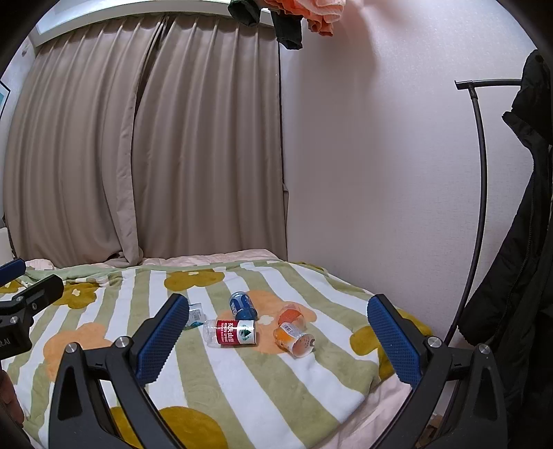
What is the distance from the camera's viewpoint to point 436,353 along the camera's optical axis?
0.06 m

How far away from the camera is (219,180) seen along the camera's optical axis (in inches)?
48.81

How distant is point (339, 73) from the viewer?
0.81 metres

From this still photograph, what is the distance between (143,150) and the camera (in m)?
0.97

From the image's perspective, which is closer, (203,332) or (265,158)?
(203,332)

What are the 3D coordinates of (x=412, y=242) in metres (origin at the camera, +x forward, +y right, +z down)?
(0.641, 0.478, 0.030)

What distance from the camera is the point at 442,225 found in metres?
0.53

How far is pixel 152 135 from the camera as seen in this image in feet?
3.26

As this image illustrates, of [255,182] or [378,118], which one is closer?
[378,118]

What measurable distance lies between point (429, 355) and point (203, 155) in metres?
1.33

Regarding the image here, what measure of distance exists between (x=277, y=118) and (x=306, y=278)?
3.615 ft

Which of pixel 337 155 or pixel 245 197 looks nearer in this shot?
pixel 337 155

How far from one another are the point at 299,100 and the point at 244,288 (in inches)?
44.09

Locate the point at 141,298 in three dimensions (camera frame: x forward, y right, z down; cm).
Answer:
(60.7, -47.8, 22.9)

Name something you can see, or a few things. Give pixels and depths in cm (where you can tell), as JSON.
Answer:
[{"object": "blue can", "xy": [242, 306], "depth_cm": 55.4}, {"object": "red-labelled bottle", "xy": [231, 332], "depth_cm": 43.6}, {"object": "coat rack", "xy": [483, 172]}, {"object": "flowered blanket", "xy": [242, 380], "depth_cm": 33.5}]

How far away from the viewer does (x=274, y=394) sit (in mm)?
299

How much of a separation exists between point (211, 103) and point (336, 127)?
2.682ft

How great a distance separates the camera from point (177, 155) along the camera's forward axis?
1.11 m
